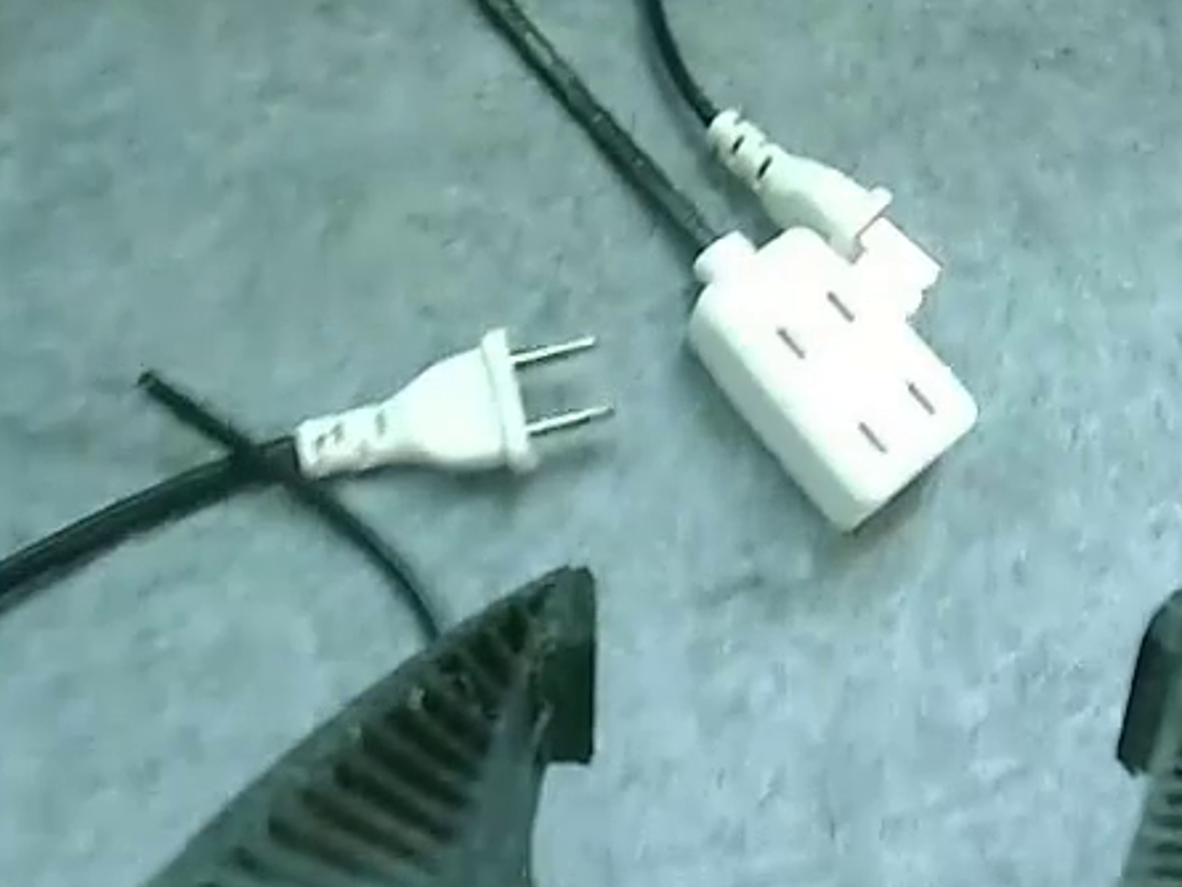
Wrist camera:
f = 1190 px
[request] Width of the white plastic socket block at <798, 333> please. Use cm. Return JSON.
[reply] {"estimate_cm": 3.6}
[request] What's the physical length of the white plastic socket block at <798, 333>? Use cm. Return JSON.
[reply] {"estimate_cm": 5.7}
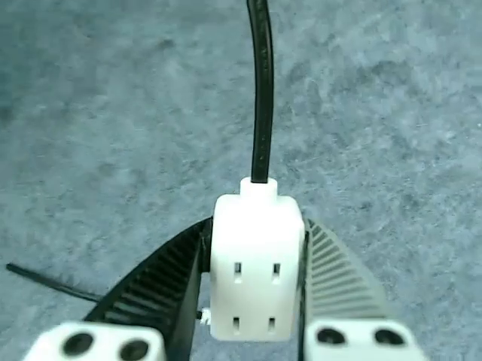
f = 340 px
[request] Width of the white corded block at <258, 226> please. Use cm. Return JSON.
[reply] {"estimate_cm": 2.9}
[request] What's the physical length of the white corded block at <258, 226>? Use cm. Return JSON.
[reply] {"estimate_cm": 5.5}
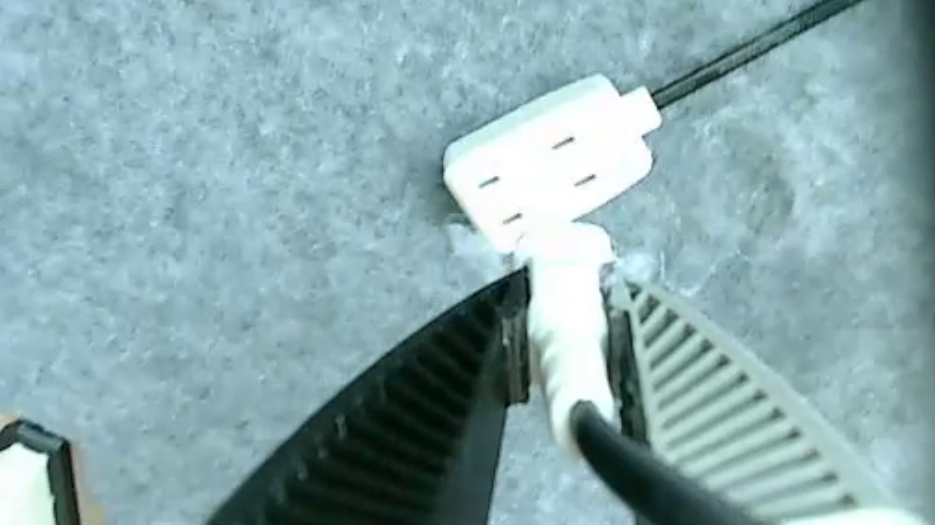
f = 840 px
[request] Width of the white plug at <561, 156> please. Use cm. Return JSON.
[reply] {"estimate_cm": 3.2}
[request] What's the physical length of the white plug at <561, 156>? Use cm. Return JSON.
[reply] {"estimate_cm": 5.8}
